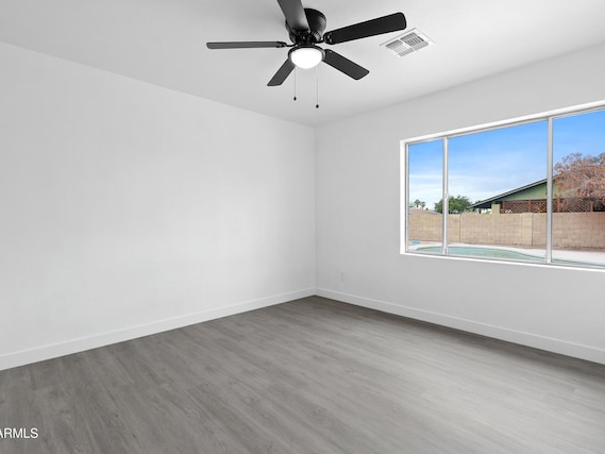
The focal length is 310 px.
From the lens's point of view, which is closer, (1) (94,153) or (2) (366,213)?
(1) (94,153)

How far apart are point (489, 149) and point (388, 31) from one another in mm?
2307

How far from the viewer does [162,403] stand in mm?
2249

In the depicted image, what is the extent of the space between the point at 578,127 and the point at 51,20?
4.72 metres

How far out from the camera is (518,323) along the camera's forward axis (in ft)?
10.7

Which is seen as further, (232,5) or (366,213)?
(366,213)

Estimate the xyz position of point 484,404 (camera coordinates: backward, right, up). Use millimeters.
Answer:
(-2215, 1287, -1256)

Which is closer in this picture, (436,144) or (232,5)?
(232,5)

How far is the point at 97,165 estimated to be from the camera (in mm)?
3247

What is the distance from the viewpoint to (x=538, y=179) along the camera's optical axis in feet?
10.8

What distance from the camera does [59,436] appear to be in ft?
6.31

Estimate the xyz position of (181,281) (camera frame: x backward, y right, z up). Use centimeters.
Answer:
(-386, -150, -67)

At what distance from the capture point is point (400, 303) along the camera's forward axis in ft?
13.9

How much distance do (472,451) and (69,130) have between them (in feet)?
13.6

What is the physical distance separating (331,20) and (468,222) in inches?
109

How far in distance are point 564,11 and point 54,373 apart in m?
4.97

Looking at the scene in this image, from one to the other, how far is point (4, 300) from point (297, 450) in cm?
285

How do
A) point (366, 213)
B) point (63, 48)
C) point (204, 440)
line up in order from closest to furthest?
point (204, 440) < point (63, 48) < point (366, 213)

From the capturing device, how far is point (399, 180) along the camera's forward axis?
13.9 feet

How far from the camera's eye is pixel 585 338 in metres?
2.89

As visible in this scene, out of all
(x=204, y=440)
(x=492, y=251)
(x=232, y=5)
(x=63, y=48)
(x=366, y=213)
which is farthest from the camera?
(x=366, y=213)

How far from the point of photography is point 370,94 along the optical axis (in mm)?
3841

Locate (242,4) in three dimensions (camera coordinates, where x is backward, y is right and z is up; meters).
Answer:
(-2.23, -0.42, 1.58)
